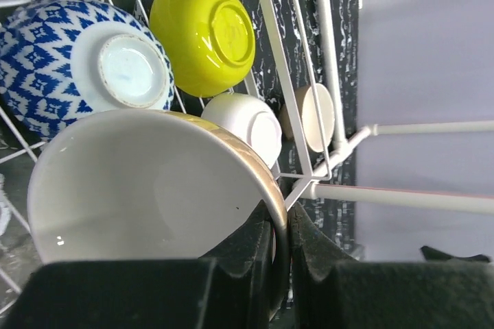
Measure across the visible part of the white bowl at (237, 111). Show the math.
True span: about 9.4 cm
Opposite edges: (215, 97), (281, 146)
Apparent span = sqrt((281 - 215)^2 + (146 - 97)^2) = 82 px
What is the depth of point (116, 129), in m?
0.12
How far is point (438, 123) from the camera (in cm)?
75.5
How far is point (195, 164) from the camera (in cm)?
14.7
